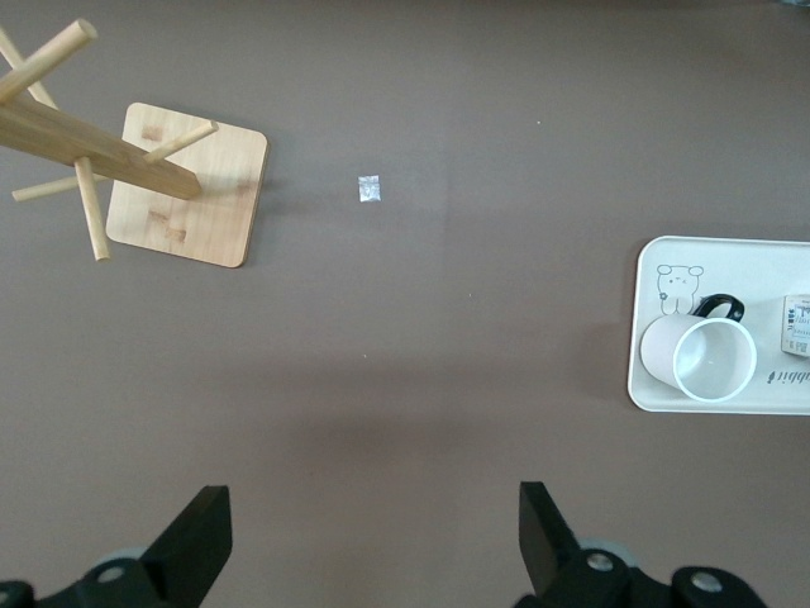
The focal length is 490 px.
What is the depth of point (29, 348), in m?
0.584
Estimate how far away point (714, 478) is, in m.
0.637
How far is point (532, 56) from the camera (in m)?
0.577
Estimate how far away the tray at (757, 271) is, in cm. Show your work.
True span ≈ 22.1 cm
Edge pixels: (718, 411), (723, 238)
Span in the image = sqrt((723 - 718)^2 + (411 - 238)^2) = 173 px
Distance = focal length * true span / span in the image = 490 * 22.1 / 173 = 62.6 cm
